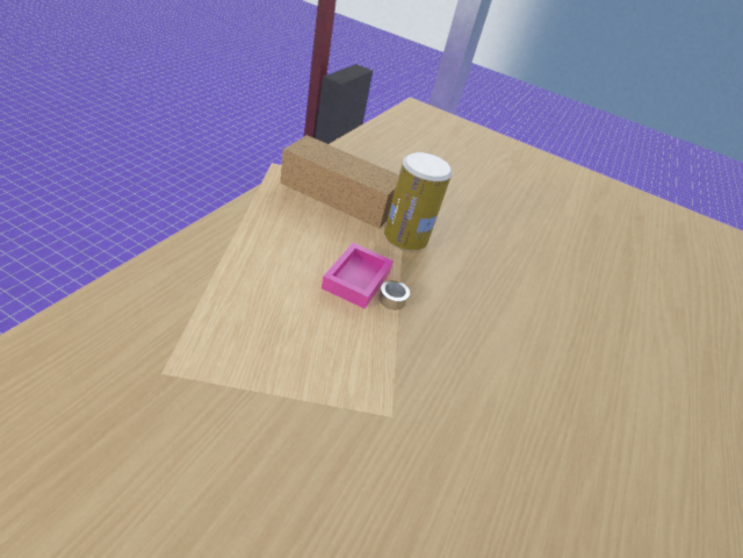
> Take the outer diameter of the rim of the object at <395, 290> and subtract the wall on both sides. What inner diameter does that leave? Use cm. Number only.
2.7
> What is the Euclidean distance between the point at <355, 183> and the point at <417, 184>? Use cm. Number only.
11.0
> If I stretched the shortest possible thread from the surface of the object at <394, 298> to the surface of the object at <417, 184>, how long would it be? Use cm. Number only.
8.4
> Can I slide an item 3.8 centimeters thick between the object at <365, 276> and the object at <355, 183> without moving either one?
Yes.
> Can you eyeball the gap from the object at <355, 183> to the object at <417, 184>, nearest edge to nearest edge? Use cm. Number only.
0.8
